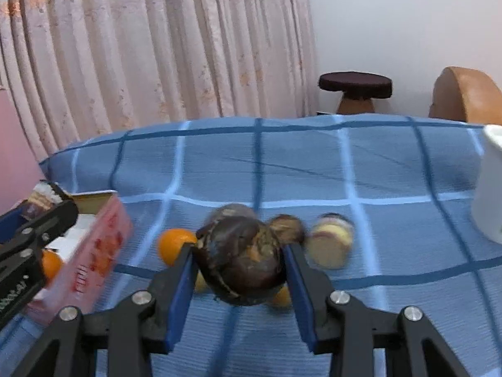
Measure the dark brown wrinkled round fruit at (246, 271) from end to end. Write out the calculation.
Real span ~ 4.2 cm
Edges: (220, 218), (262, 302)
Apparent span = sqrt((262 - 220)**2 + (302 - 218)**2) = 94 px
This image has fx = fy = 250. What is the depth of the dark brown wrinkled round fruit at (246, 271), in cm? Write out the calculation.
Depth = focal length * real span / apparent span = 250 * 4.2 / 94 = 11.2 cm
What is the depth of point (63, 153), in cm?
39.3
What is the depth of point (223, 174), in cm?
30.7
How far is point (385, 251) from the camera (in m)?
0.185
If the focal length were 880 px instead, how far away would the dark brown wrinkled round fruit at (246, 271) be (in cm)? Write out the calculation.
Depth = focal length * real span / apparent span = 880 * 4.2 / 94 = 39.3 cm
